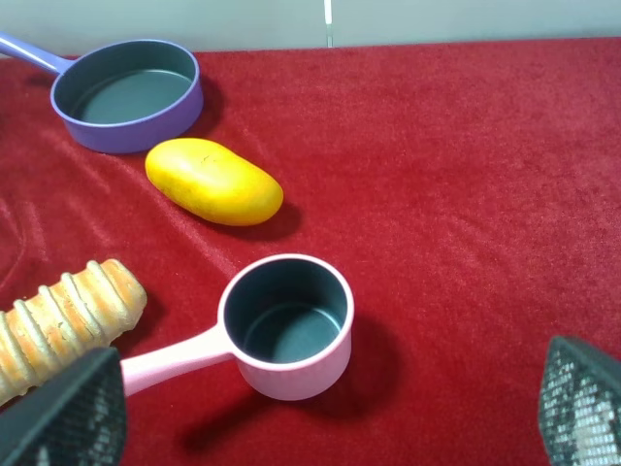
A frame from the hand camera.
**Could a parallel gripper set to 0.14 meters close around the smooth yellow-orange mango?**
yes

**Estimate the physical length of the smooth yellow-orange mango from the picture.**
The real-world length of the smooth yellow-orange mango comes to approximately 0.11 meters.

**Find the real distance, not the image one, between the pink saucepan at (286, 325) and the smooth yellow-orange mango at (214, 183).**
From the pink saucepan to the smooth yellow-orange mango it is 0.13 meters.

